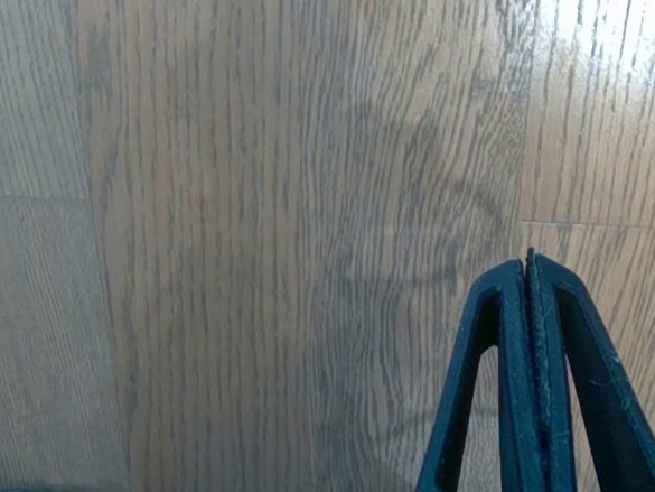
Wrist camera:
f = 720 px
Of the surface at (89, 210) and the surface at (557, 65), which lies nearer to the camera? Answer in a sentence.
In this photo, of the surface at (89, 210) and the surface at (557, 65), the one closer to the camera is the surface at (557, 65).

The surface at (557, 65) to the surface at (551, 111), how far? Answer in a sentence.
Between the surface at (557, 65) and the surface at (551, 111), the distance is 25 mm.

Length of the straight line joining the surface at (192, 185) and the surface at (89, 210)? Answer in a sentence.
A straight line from the surface at (192, 185) to the surface at (89, 210) would be 66 mm long.

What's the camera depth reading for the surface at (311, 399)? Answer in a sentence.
The camera depth at the surface at (311, 399) is 470 mm.

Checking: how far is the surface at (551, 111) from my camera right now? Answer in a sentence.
The camera sees the surface at (551, 111) at a depth of 395 mm.

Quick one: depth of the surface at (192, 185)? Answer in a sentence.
The z-distance from the camera to the surface at (192, 185) is 447 mm.

